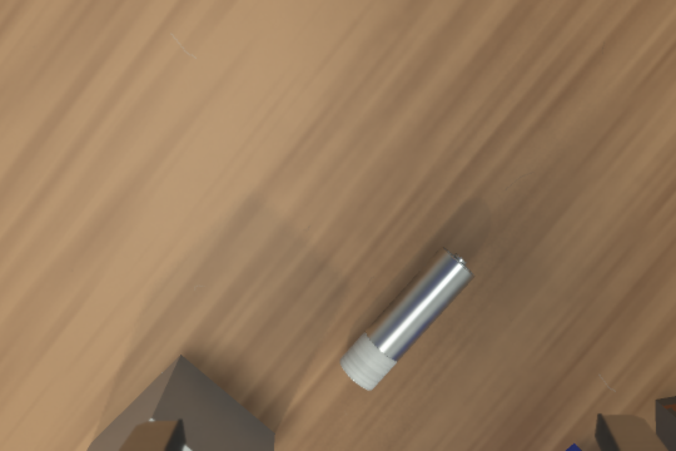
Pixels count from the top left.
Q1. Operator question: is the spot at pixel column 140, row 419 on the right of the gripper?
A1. no

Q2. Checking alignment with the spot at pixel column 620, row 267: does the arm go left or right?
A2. right

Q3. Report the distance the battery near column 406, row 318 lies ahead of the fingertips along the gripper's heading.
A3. 9.0 cm

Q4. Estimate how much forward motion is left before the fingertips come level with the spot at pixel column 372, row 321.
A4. 10.2 cm

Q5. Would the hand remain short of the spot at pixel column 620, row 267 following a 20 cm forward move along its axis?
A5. no

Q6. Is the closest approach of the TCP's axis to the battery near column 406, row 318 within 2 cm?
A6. no

